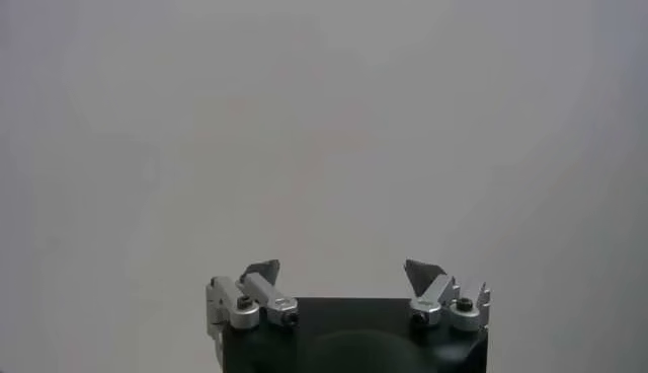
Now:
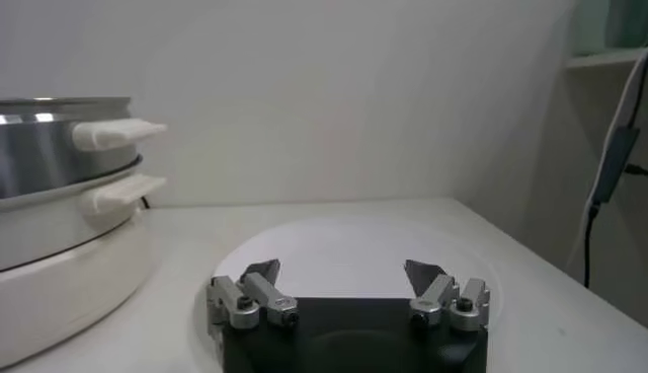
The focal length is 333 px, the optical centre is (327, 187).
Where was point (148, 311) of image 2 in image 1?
out of view
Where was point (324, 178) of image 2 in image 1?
out of view
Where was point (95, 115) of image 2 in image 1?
out of view
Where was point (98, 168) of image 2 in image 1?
out of view
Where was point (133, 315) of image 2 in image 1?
out of view
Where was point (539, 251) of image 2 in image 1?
out of view
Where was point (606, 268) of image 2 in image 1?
out of view
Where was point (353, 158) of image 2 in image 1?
out of view
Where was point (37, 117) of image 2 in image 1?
out of view
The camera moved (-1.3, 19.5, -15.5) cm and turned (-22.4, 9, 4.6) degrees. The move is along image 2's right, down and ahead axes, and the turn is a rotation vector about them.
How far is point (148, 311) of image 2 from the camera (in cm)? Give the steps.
Same point in image 1: out of view, so can't triangulate
Estimated depth ~ 35.4 cm
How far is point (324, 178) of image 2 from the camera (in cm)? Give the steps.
Same point in image 1: out of view, so can't triangulate
Estimated depth ~ 66.2 cm
